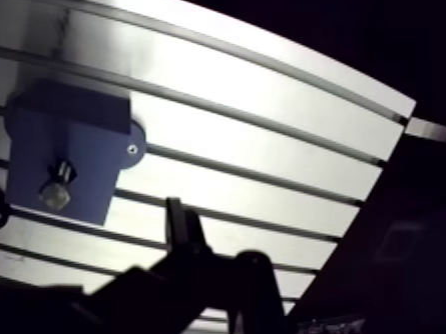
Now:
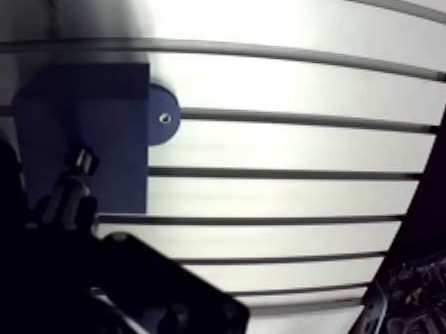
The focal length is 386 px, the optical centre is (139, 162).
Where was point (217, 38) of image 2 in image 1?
[193, 92]
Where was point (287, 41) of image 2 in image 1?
[249, 107]
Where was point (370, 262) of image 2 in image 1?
[282, 305]
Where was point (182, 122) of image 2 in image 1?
[146, 155]
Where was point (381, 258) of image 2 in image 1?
[292, 304]
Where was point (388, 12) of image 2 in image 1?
[341, 100]
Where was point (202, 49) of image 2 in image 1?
[177, 98]
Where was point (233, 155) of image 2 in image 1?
[180, 191]
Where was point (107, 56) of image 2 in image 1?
[97, 85]
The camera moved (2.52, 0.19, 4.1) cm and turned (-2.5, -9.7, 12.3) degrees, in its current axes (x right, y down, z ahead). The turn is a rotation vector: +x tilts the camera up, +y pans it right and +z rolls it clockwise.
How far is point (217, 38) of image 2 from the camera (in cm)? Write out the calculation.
In image 1: (193, 92)
Lens distortion: too large to triangulate
Estimated depth ≈ 24.4 cm
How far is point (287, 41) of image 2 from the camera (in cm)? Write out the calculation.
In image 1: (249, 107)
Lens distortion: too large to triangulate
Estimated depth ≈ 24.2 cm
